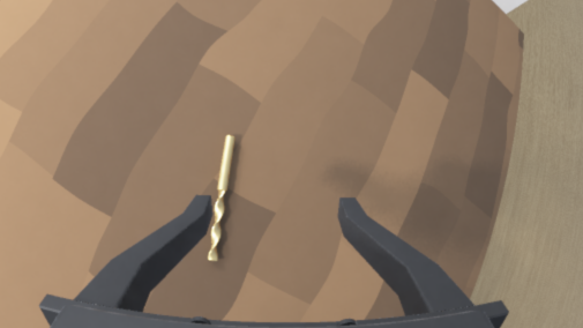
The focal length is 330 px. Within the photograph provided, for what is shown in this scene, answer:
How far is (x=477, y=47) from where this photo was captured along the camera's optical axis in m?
0.333

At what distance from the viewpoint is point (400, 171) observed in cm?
26.8

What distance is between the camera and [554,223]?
1.623 metres

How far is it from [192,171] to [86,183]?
2.94 inches

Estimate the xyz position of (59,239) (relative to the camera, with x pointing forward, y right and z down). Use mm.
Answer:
(181, -154, 52)

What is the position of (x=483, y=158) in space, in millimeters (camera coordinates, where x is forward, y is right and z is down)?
(305, 197, -4)

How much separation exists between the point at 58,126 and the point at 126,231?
0.291 feet

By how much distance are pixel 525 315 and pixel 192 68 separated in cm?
208.4

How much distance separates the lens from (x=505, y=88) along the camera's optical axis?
33.9 centimetres

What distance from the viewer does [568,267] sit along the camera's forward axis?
1643 mm

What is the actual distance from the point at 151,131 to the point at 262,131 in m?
0.078

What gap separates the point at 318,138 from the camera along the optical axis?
0.819 ft

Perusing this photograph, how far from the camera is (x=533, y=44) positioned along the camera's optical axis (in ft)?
6.096

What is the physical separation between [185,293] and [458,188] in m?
0.251

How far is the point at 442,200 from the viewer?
0.279m

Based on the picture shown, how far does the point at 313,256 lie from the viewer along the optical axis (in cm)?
23.4

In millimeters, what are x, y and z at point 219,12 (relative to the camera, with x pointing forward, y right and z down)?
(241, -56, -120)
